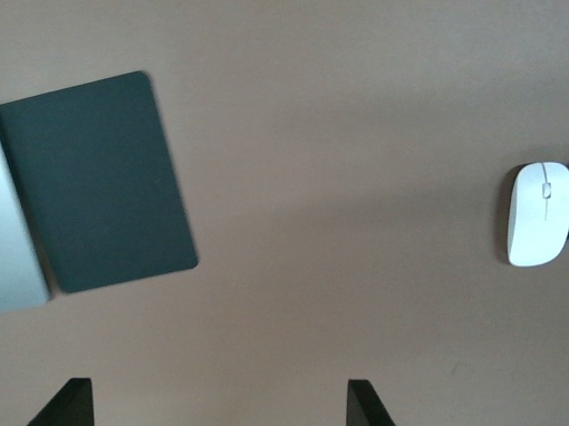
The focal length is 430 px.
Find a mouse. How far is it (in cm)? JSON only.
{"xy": [541, 195], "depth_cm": 43.5}
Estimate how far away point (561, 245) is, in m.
0.458
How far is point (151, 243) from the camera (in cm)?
46.6
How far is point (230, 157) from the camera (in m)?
0.441
